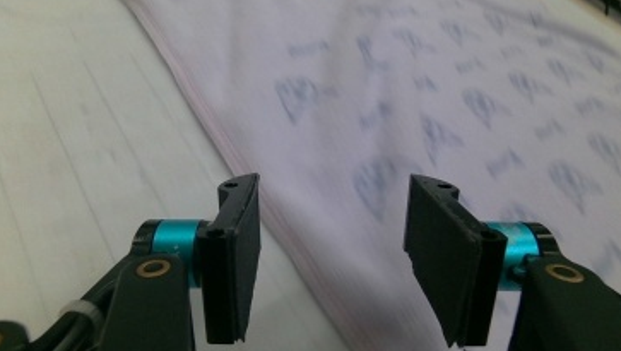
Looking through the camera, the spot at (520, 338) is about sixty-eight millimetres away.
Looking through the camera, the spot at (185, 29) is about one hundred eighty-seven millimetres away.
Looking through the camera, the spot at (106, 163) is about one hundred twenty-eight millimetres away.
Looking through the camera, the spot at (515, 40) is about two hundred ninety-two millimetres away.
Looking through the camera, the spot at (154, 53) is about one hundred seventy millimetres away.
Looking through the camera, the spot at (307, 9) is about two hundred thirty-three millimetres away.
From the lens, the spot at (173, 64) is about one hundred sixty-nine millimetres away.
